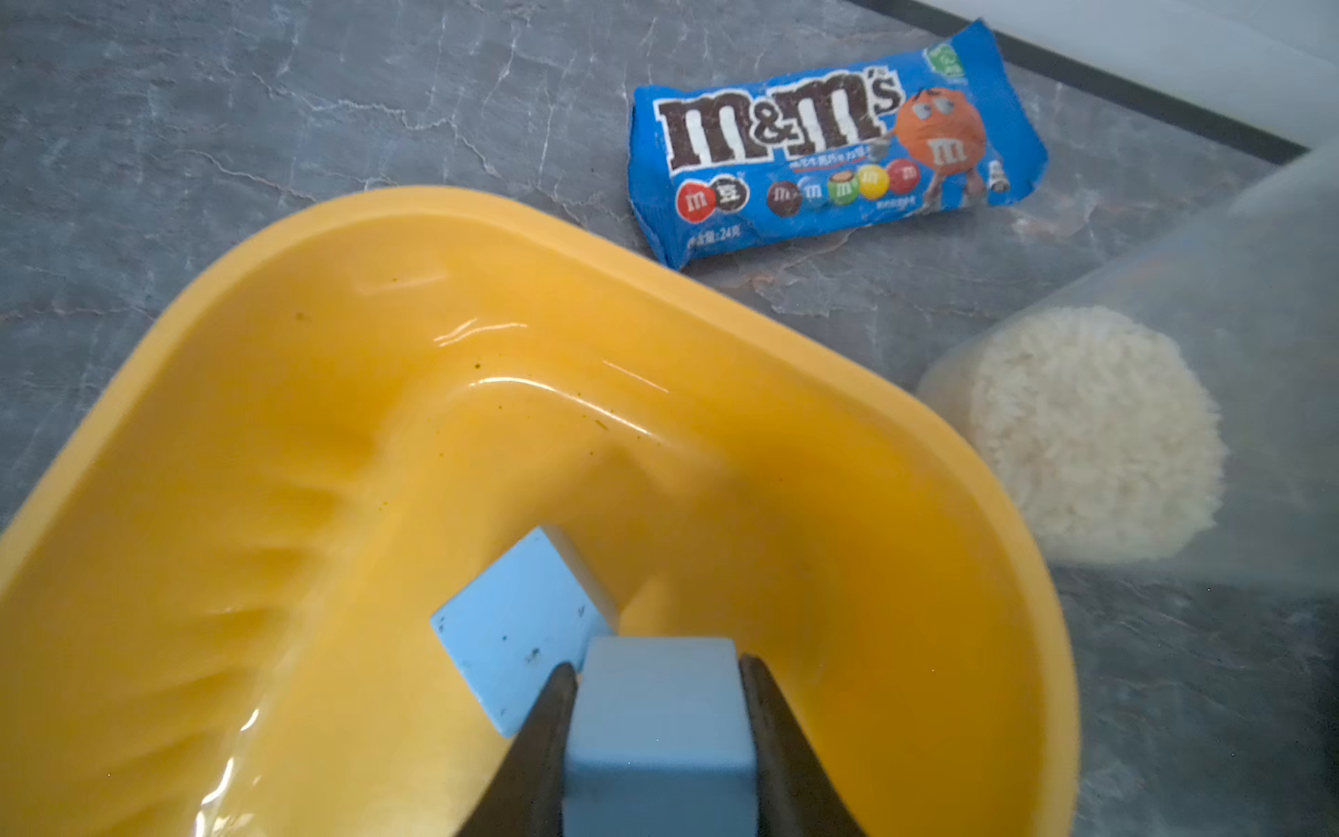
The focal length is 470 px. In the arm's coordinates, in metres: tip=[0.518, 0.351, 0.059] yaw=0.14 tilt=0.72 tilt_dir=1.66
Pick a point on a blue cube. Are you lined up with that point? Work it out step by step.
Blue cube: at (658, 732)
Spot straight below the gripper: (657, 682)
Error right in the image: about 0.000 m
Error up in the image: about -0.002 m
Image right, in the arm's axes = (cos(yaw), sin(yaw)) = (cos(0.14), sin(0.14)) = (0.990, 0.140)
Image up, in the arm's axes = (-sin(yaw), cos(yaw)) = (-0.140, 0.990)
Move = error right * image right + error up * image up = 0.000 * (0.990, 0.140) + (-0.002) * (-0.140, 0.990) = (0.000, -0.002) m
Target = tip + move = (0.518, 0.351) + (0.000, -0.002) = (0.518, 0.349) m
Distance to move = sqrt(0.000^2 + (-0.002)^2) = 0.002 m
Lined up (within 0.02 m)? 0.002 < 0.02, so yes
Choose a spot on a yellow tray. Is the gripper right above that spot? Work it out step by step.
Yellow tray: at (217, 303)
Spot straight below the gripper: (657, 682)
Error right in the image: about -0.078 m
Error up in the image: about 0.063 m
Image right, in the arm's axes = (cos(yaw), sin(yaw)) = (cos(0.14), sin(0.14)) = (0.990, 0.140)
Image up, in the arm's axes = (-sin(yaw), cos(yaw)) = (-0.140, 0.990)
Move = error right * image right + error up * image up = -0.078 * (0.990, 0.140) + 0.063 * (-0.140, 0.990) = (-0.086, 0.051) m
Target = tip + move = (0.518, 0.351) + (-0.086, 0.051) = (0.432, 0.402) m
Distance to move = sqrt((-0.086)^2 + 0.051^2) = 0.100 m
Lined up (within 0.02 m)? 0.100 >= 0.02, so no
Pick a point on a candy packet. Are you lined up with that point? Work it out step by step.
Candy packet: at (833, 145)
Spot straight below the gripper: (657, 682)
Error right in the image: about 0.058 m
Error up in the image: about 0.145 m
Image right, in the arm's axes = (cos(yaw), sin(yaw)) = (cos(0.14), sin(0.14)) = (0.990, 0.140)
Image up, in the arm's axes = (-sin(yaw), cos(yaw)) = (-0.140, 0.990)
Move = error right * image right + error up * image up = 0.058 * (0.990, 0.140) + 0.145 * (-0.140, 0.990) = (0.037, 0.152) m
Target = tip + move = (0.518, 0.351) + (0.037, 0.152) = (0.555, 0.503) m
Distance to move = sqrt(0.037^2 + 0.152^2) = 0.156 m
Lined up (within 0.02 m)? 0.156 >= 0.02, so no
